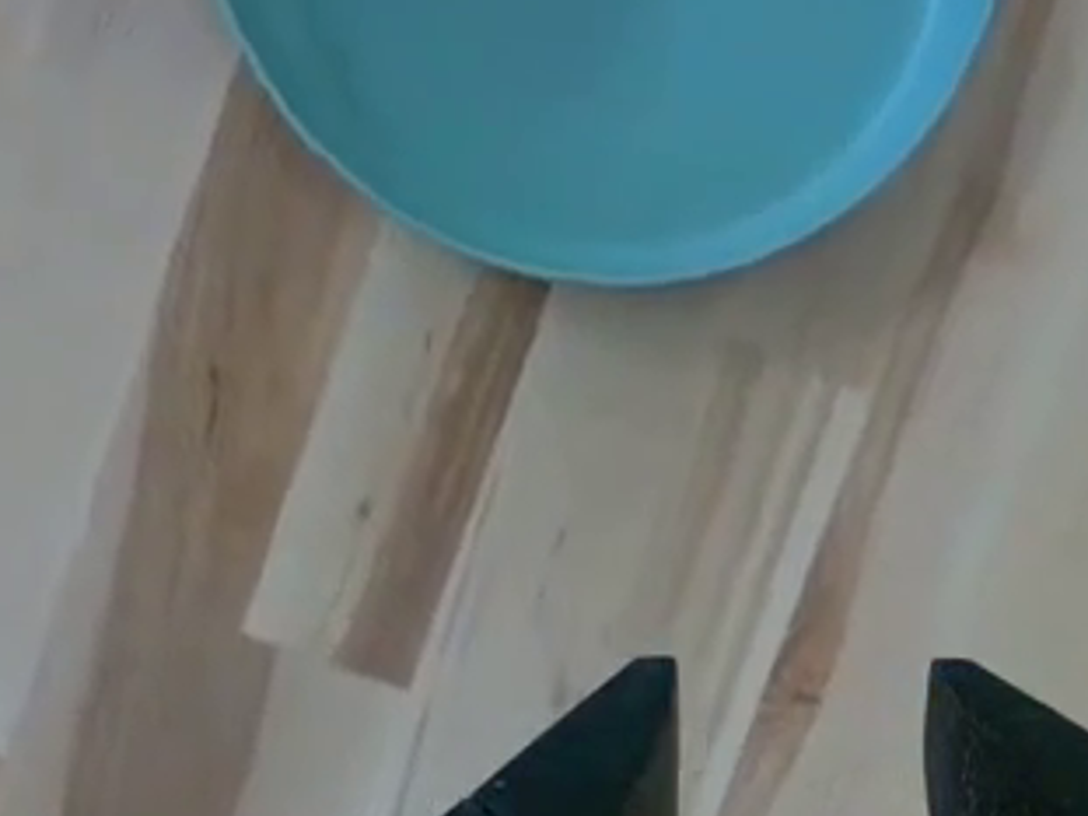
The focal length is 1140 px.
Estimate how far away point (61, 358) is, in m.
0.27
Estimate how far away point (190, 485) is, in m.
0.28
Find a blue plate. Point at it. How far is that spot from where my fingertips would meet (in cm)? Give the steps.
Where the fingertips would meet: pixel (819, 712), depth ≈ 11.0 cm
Blue plate: pixel (617, 68), depth ≈ 27.9 cm
Forward = object depth - fingertip depth = 27.9 - 11.0 = 16.9 cm
Right of the fingertips ≈ -3.4 cm
Down from the fingertips ≈ -12.9 cm
Straight-line distance = sqrt(forward^2 + right^2 + down^2) = sqrt(16.9^2 + (-3.4)^2 + (-12.9)^2) = 21.5 cm
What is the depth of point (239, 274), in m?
0.28
